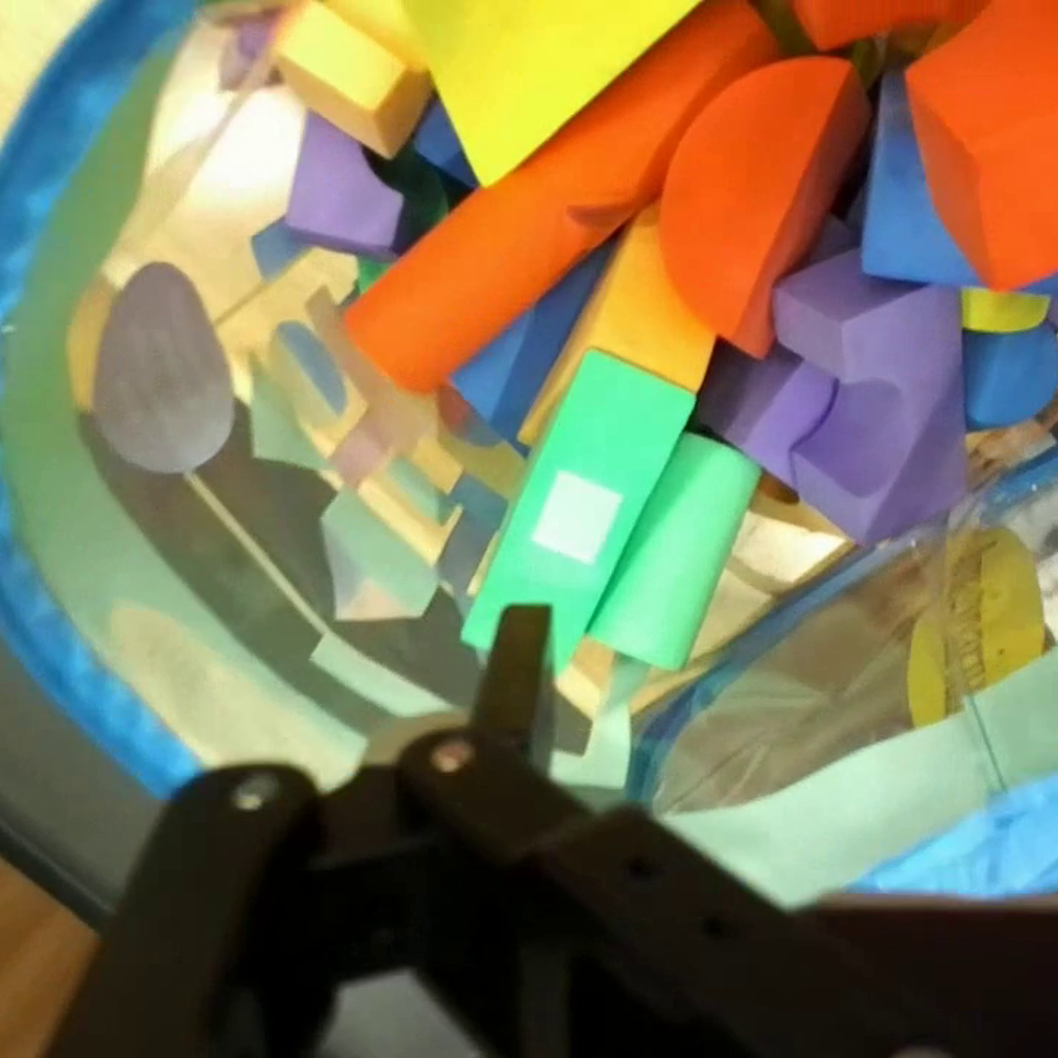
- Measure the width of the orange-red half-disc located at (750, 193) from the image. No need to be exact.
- Approximately 5 cm.
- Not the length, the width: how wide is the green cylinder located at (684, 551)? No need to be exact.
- Approximately 3 cm.
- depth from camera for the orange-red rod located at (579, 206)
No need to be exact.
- Approximately 32 cm.
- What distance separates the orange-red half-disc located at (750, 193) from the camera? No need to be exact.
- Approximately 31 cm.
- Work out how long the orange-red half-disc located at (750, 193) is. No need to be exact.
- Approximately 8 cm.
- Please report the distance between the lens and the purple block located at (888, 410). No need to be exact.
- Approximately 33 cm.
